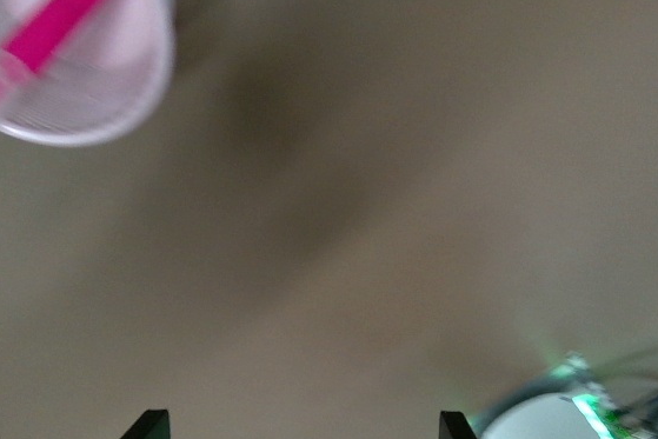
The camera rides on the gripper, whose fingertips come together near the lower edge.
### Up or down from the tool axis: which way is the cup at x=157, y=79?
For pointing at the cup at x=157, y=79, the required vertical shift in the gripper's frame is up.

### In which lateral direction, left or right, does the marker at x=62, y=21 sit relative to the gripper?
Left, no doubt.

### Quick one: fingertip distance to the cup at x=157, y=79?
The fingertips are 5.6 in from the cup at x=157, y=79.

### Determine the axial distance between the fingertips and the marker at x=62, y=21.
Around 1.4 in to go.

